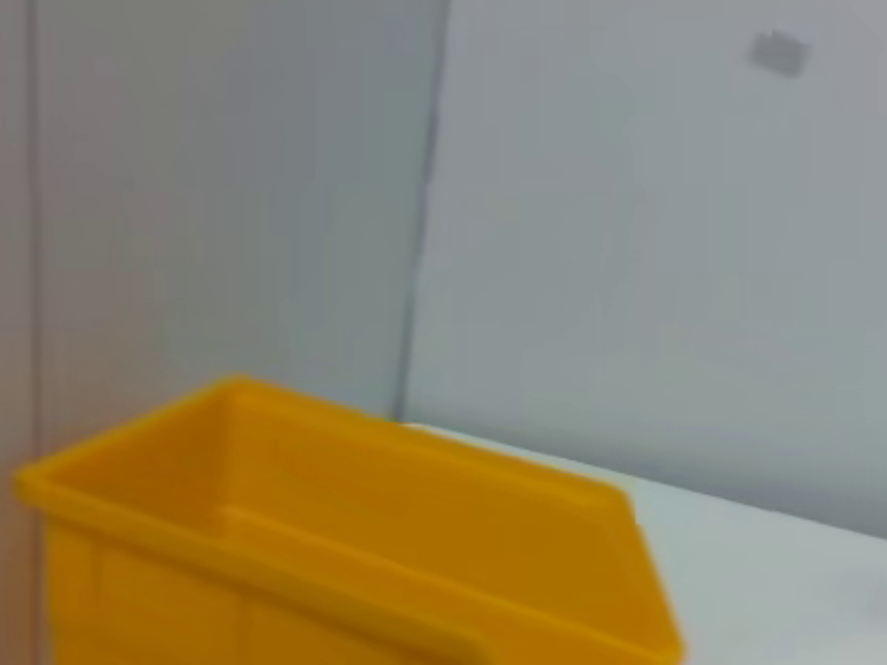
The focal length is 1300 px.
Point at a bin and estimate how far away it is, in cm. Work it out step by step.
Pixel: (506, 623)
Edges: (49, 600), (654, 579)
Size in the image = √((654 - 49)² + (600 - 579)²) = 605 px
Physical size ≈ 22.8 cm
Depth = focal length · physical size / size in the image = 1300 · 22.8 / 605 = 49.0 cm
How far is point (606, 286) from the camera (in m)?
0.806
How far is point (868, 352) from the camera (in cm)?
76.8
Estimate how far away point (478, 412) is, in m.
0.862
